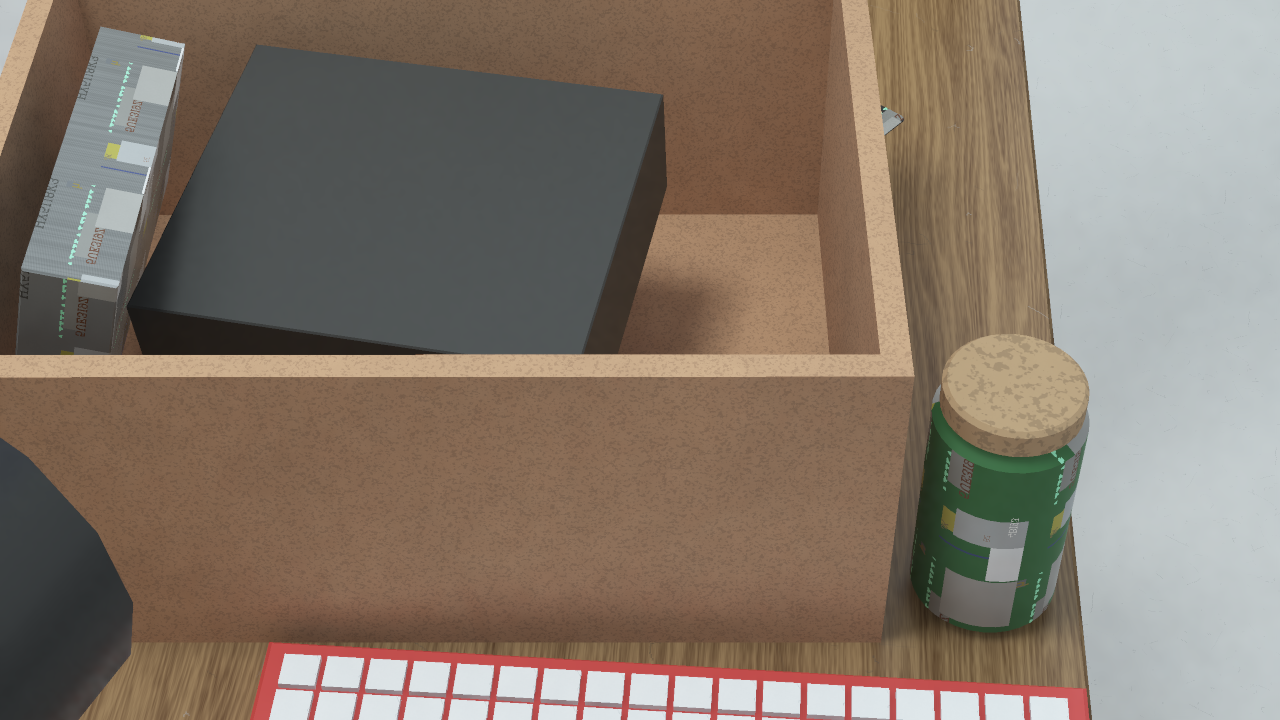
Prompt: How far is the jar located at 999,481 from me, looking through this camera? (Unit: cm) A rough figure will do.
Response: 87

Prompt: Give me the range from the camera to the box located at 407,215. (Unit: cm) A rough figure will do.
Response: 94

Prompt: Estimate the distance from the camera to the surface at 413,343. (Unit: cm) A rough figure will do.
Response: 89

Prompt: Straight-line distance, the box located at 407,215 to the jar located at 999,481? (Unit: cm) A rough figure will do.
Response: 29

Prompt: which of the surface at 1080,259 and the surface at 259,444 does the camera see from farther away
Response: surface at 1080,259

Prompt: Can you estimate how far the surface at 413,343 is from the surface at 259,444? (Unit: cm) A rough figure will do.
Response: 8

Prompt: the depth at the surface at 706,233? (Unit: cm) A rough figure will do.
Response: 113

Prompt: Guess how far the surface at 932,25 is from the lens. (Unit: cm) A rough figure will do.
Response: 127

